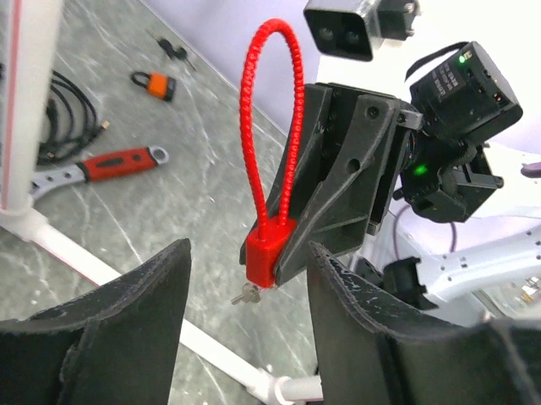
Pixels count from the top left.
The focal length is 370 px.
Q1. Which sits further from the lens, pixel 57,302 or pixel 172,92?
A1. Pixel 172,92.

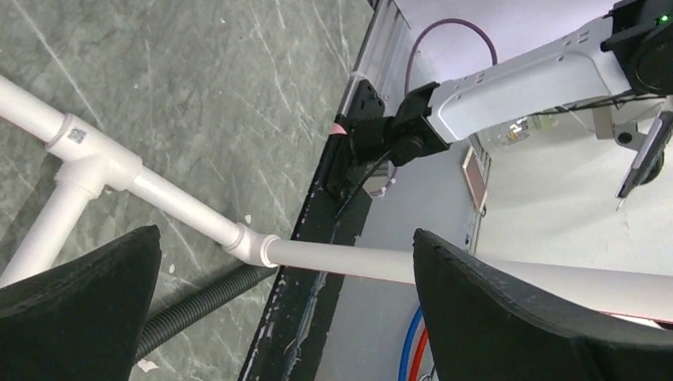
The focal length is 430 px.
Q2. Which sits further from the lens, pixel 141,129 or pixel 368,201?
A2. Pixel 368,201.

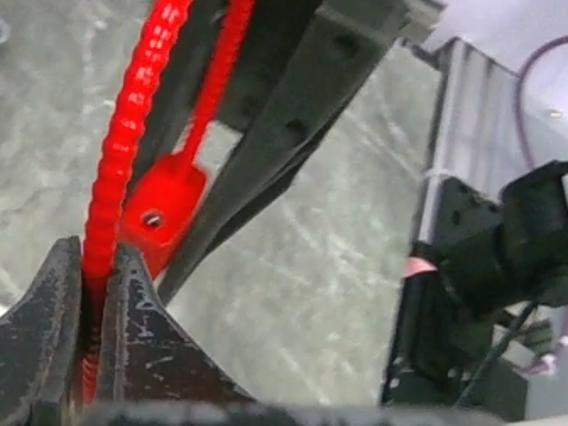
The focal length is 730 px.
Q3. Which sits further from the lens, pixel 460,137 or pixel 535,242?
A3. Pixel 460,137.

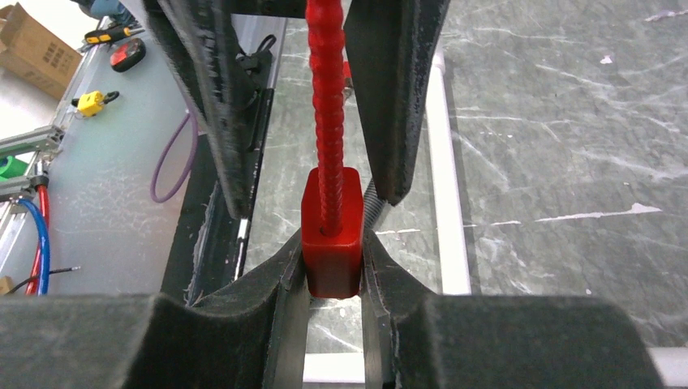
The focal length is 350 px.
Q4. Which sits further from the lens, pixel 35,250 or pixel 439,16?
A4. Pixel 35,250.

